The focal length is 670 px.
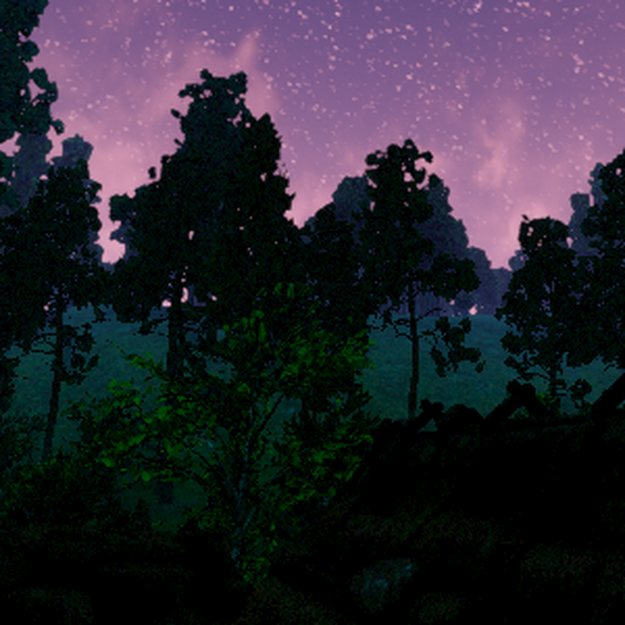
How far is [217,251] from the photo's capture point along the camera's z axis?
5484 cm

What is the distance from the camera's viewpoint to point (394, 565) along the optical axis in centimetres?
620

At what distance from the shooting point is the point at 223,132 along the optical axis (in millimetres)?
67246

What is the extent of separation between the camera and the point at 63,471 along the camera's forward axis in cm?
3345

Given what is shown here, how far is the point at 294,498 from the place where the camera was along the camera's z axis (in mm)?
23801

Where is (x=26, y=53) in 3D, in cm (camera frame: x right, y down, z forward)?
(-3392, -3066, 7387)

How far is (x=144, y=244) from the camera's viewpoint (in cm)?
5677

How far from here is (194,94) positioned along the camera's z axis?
234 feet

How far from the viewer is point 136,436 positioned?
76.9 feet

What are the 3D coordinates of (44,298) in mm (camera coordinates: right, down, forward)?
(-23051, -1583, 58053)

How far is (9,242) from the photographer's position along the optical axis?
54.6 metres
